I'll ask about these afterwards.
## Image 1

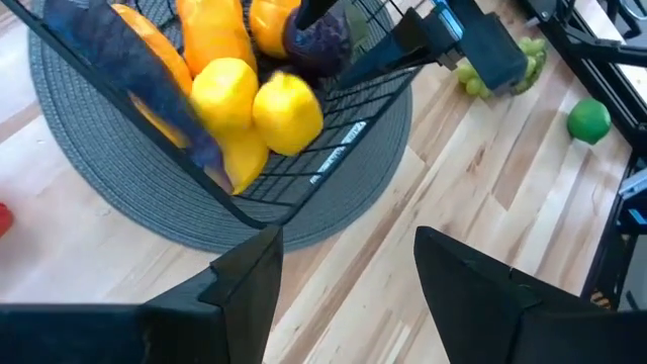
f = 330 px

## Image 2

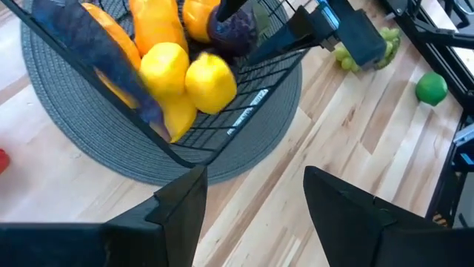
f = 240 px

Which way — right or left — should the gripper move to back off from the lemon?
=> Right
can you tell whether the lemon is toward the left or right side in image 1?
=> Left
